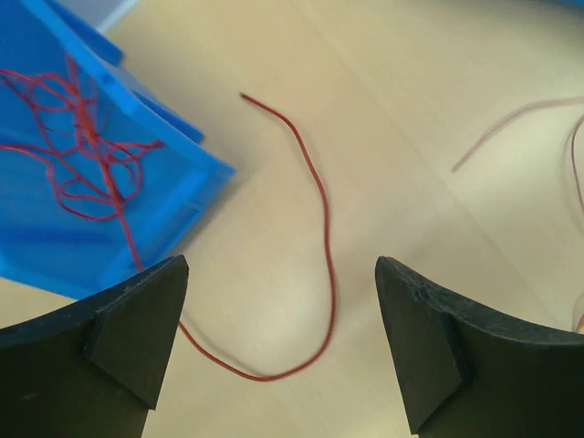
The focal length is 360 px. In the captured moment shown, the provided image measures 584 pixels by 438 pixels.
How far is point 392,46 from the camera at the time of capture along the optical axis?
28.5cm

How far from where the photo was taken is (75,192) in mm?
349

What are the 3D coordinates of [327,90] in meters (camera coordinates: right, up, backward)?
(0.027, 0.111, -0.298)

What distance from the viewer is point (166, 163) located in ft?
1.098

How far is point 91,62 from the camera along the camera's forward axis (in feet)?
0.752

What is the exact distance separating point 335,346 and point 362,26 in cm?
26.0

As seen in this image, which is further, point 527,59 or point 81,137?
point 81,137

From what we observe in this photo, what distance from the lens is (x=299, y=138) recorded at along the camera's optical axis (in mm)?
299

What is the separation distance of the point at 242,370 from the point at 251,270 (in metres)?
0.084

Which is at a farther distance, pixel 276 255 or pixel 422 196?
pixel 276 255

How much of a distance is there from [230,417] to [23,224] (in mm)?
225

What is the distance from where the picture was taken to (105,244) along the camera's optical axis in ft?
1.068

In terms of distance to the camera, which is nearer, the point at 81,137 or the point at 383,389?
the point at 383,389

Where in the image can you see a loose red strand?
[327, 237]

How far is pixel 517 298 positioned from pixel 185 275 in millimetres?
223

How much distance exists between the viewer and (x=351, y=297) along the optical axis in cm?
27.8

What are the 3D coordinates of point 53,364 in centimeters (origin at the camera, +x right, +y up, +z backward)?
(-4.6, -2.7, -6.8)

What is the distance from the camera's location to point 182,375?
0.314 meters
